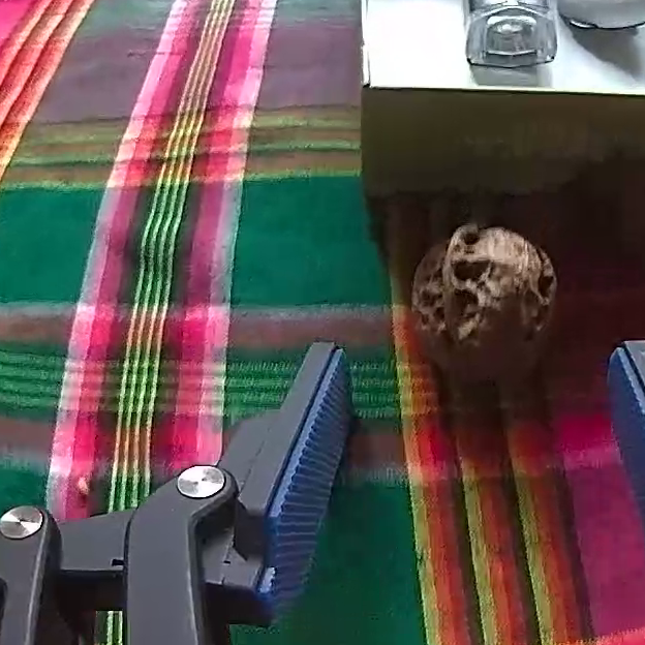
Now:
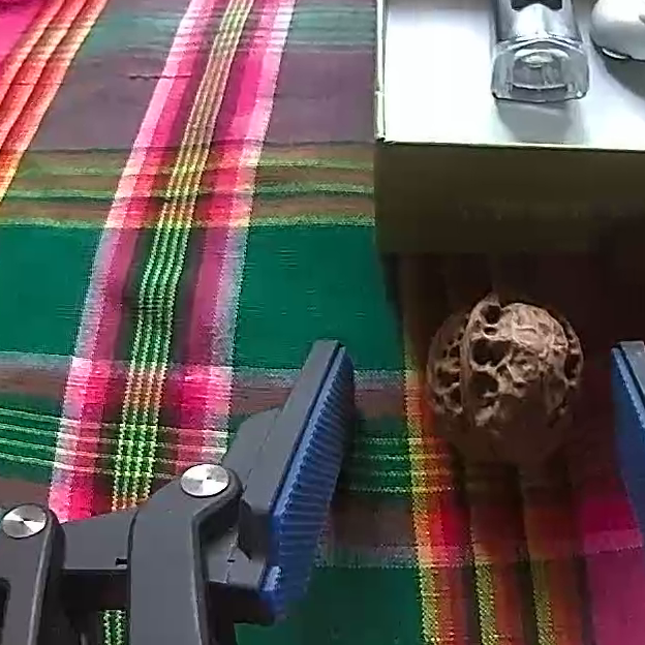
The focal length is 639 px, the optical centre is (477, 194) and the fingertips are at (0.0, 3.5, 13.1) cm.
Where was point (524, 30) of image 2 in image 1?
[495, 0]
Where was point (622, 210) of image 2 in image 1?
[588, 152]
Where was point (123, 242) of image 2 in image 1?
[124, 199]
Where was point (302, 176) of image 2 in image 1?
[292, 135]
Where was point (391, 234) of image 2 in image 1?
[376, 178]
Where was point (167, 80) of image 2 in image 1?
[162, 55]
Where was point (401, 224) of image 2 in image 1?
[385, 168]
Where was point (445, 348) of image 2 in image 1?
[428, 273]
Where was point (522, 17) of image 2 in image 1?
out of view
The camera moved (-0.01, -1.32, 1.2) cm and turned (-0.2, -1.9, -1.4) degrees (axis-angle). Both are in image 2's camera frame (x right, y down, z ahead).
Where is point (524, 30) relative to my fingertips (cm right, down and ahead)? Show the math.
In image 1: (495, 0)
Lens distortion: too large to triangulate
Depth by eye: about 17.2 cm
Right of the camera = (x - centre x) * depth / focal length = (524 - 477) * 17.2 / 639 = 1.3 cm
Down from the camera = (y - centre y) * depth / focal length = (30 - 194) * 17.2 / 639 = -4.4 cm
Offset = (right, down, depth) - fingertips = (1.3, -4.4, 17.2) - (0.0, 3.5, 13.1) = (1.3, -7.9, 4.1) cm
Would closing now pinch that exact spot? no
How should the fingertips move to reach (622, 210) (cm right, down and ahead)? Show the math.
In image 1: (588, 152)
Lens distortion: small
Corrected for the turn = (588, 152) rotated by (0.2, 1.9, 1.4) degrees = (611, 152)
Shift in y = 152 - 210 = -58 px
Pixels from centre = 152 - 194 = -42 px
Depth = (focal length * move down - pixels from centre * move ahead) / shift = (639 * (-1.32) - (-42) * 1.2) / (-58) = (-843.48 - (-50.4)) / (-58) = -793.08 / (-58) = 13.7 cm
Right of the camera = (x - centre x) * depth / focal length = (622 - 477) * 13.7 / 639 = 3.1 cm
Down from the camera = (y - centre y) * depth / focal length = (210 - 194) * 13.7 / 639 = 0.3 cm
Offset = (right, down, depth) - fingertips = (3.1, 0.3, 13.7) - (0.0, 3.5, 13.1) = (3.1, -3.2, 0.6) cm
Would closing now pinch that exact spot? no
